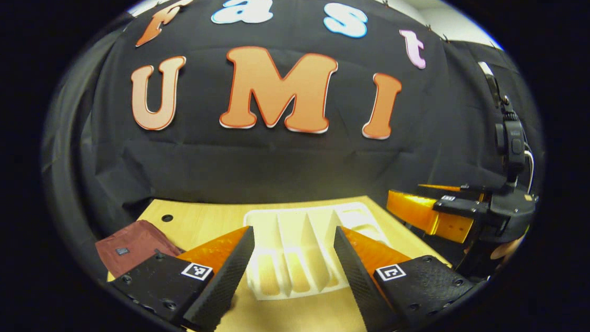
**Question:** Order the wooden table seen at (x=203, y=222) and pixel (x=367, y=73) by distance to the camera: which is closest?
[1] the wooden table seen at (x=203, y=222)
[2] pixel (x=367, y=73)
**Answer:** 2

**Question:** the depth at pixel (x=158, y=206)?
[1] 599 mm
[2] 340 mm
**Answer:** 1

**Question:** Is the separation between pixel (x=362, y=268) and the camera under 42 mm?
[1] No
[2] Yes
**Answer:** 1

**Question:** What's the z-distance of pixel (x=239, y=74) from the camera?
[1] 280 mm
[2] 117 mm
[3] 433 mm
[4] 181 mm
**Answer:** 3

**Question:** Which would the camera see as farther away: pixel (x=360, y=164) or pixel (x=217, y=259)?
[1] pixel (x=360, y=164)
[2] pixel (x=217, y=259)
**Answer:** 1

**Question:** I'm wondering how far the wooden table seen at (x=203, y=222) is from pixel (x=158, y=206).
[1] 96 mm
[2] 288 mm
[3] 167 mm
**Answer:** 2

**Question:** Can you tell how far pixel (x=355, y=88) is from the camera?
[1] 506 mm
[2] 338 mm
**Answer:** 1

